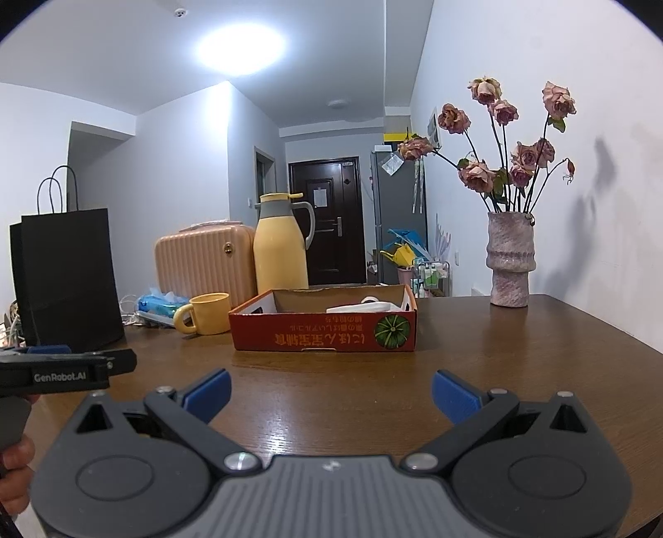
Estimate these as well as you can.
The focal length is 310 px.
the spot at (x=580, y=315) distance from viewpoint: 0.6 m
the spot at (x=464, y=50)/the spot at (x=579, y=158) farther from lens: The spot at (x=464, y=50)
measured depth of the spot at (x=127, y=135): 2.8 m
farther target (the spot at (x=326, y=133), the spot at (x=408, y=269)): The spot at (x=326, y=133)
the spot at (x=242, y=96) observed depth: 3.0 m
